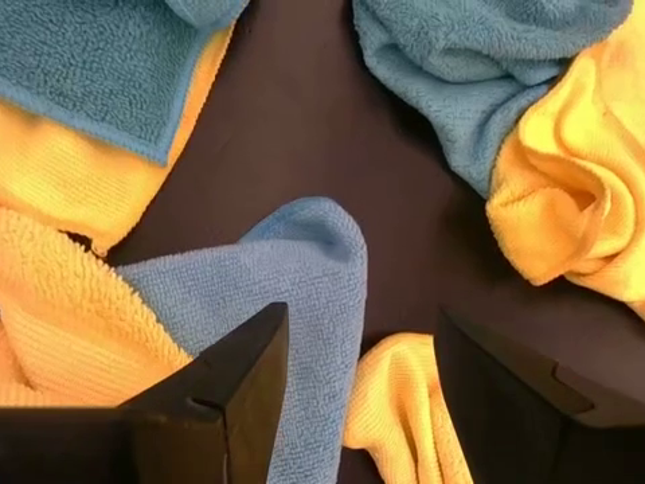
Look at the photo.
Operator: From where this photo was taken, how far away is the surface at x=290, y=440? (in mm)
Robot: 168 millimetres
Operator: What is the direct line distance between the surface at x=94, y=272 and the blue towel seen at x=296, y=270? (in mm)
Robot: 71 millimetres
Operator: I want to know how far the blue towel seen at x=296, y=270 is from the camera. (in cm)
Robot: 16.8 centimetres
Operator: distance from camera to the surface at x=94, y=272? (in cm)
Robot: 15.1 centimetres
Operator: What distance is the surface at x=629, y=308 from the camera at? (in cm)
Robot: 27.1 centimetres
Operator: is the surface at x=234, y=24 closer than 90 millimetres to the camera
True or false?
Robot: false
